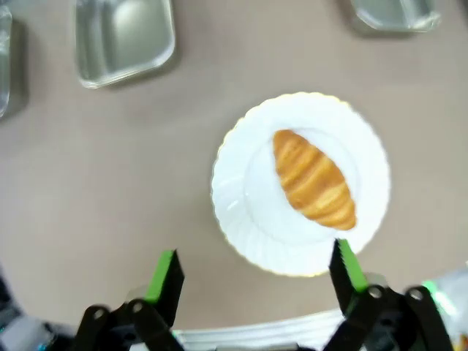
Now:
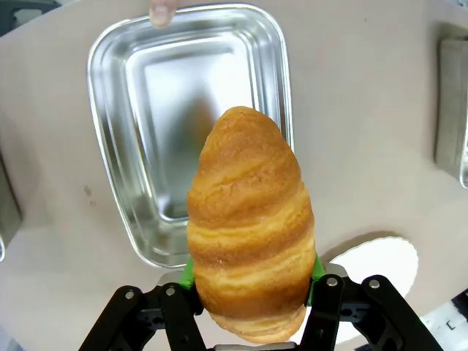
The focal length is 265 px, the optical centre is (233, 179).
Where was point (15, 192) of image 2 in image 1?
[28, 78]
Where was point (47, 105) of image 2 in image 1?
[59, 20]
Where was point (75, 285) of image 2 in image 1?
[45, 154]
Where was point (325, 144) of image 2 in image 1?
[224, 15]
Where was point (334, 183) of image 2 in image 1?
[238, 42]
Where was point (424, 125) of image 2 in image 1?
out of view
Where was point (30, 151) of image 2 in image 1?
[44, 48]
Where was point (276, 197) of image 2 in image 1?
out of view
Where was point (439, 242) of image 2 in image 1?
[413, 136]
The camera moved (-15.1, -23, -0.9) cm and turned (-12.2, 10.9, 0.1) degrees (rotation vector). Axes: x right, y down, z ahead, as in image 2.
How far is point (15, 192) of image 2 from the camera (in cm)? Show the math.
Match in image 1: (28, 78)
Lens distortion: too large to triangulate
Estimated depth ≈ 21.1 cm
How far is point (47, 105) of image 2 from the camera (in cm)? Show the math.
Match in image 1: (59, 20)
Lens distortion: too large to triangulate
Estimated depth ≈ 18.8 cm
